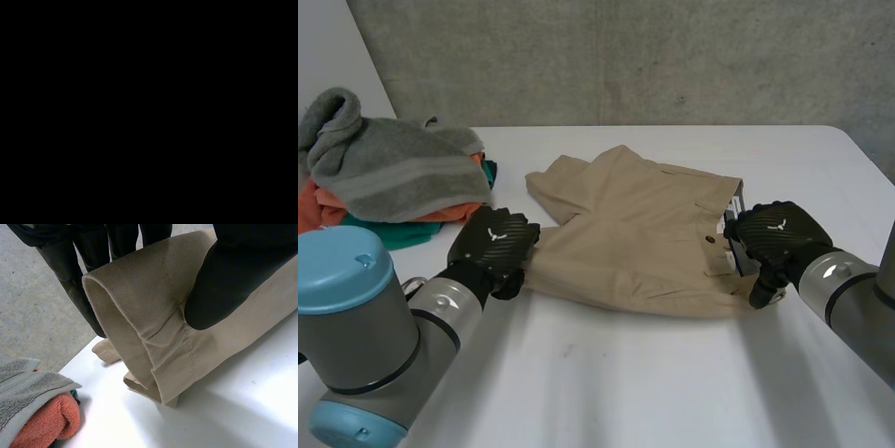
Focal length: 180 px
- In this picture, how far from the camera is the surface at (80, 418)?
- 287mm, roughly.
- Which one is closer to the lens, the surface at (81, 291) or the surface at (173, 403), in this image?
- The surface at (81, 291) is the nearer one.
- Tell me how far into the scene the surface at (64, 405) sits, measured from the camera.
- Roughly 273mm from the viewpoint.
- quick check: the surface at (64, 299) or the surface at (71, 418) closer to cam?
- The surface at (71, 418) is closest.
